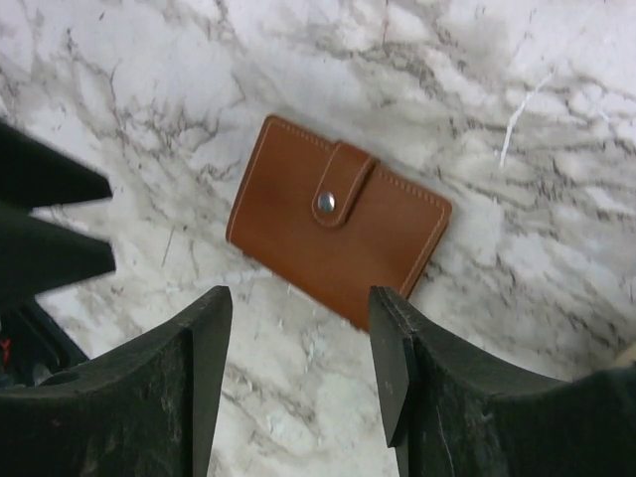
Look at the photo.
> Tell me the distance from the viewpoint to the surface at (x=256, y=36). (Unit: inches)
About 9.1 in
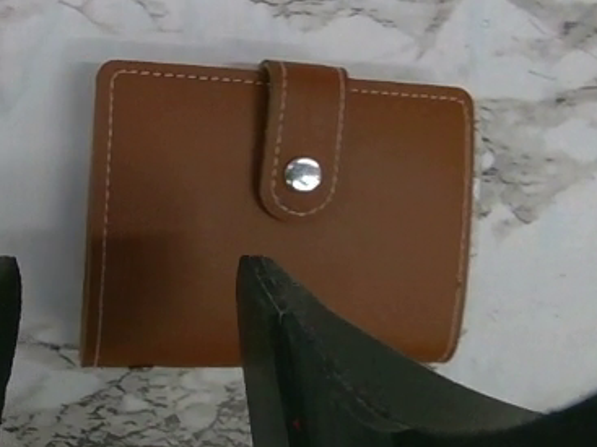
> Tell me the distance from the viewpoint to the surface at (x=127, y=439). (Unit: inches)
About 7.6 in
